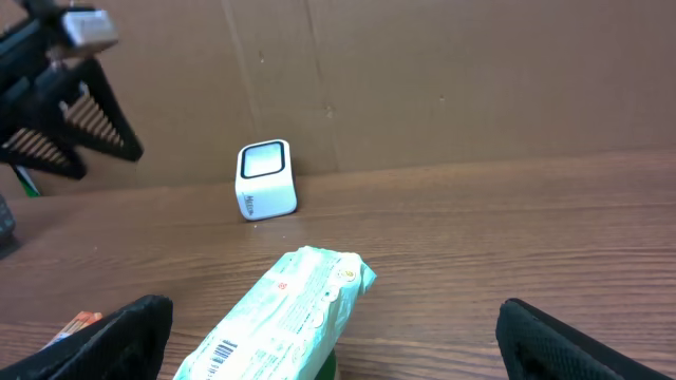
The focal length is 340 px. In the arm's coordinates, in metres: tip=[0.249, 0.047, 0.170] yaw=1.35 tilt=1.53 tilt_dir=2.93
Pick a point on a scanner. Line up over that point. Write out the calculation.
Scanner: pixel (264, 181)
Spot straight below the gripper: below the picture
Offset right in the picture ≈ -0.136 m
Offset up in the picture ≈ 0.405 m
Picture right, in the arm's axes = (cos(yaw), sin(yaw)) = (cos(1.35), sin(1.35)) = (0.219, 0.976)
Picture up, in the arm's axes = (-sin(yaw), cos(yaw)) = (-0.976, 0.219)
Move = offset right × picture right + offset up × picture up = -0.136 × (0.219, 0.976) + 0.405 × (-0.976, 0.219) = (-0.425, -0.044) m
Target = tip + move = (0.249, 0.047) + (-0.425, -0.044) = (-0.176, 0.003) m
Distance to move = √((-0.425)² + (-0.044)²) = 0.427 m
Lined up before moving (within 0.02 m)? 0.427 ≥ 0.02, so no
